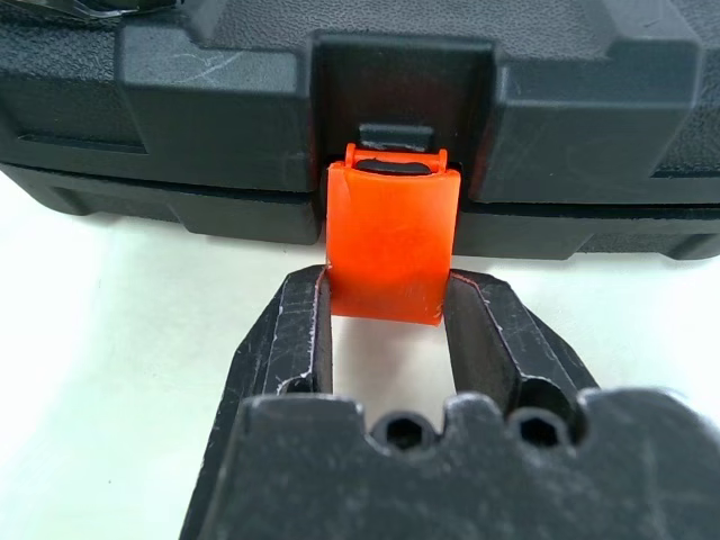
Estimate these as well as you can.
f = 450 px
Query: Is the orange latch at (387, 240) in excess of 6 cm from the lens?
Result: yep
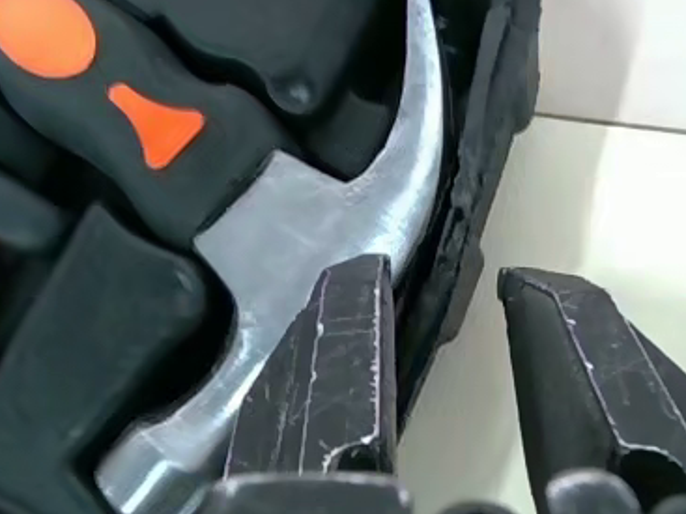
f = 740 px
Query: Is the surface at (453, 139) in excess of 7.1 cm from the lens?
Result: yep
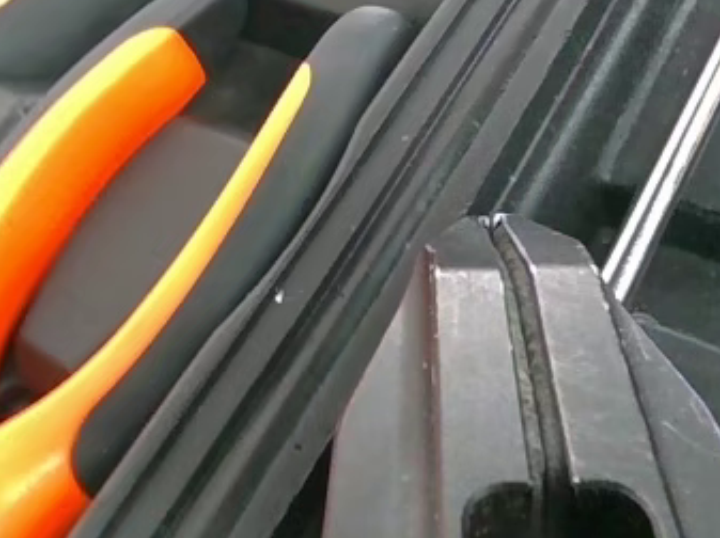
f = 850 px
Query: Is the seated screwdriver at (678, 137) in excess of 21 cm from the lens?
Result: nope
